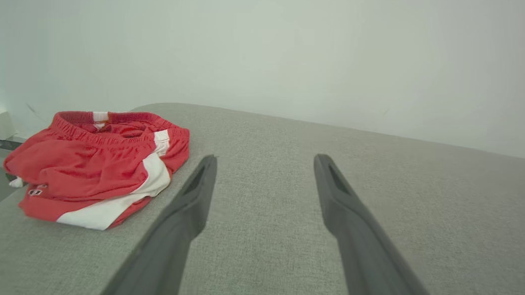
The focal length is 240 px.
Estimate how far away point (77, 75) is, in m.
0.65
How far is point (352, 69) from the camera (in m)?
0.58
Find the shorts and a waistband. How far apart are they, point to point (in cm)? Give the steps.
Shorts: pixel (97, 170), depth ≈ 26.5 cm
Waistband: pixel (107, 117), depth ≈ 35.7 cm
Offset across the image ≈ 8.8 cm
Depth offset = 35.7 - 26.5 = 9.2 cm
Total distance = √(offset across the image² + depth offset²) = √(8.8² + 9.2²) = 12.7 cm
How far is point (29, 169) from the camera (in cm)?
24.6
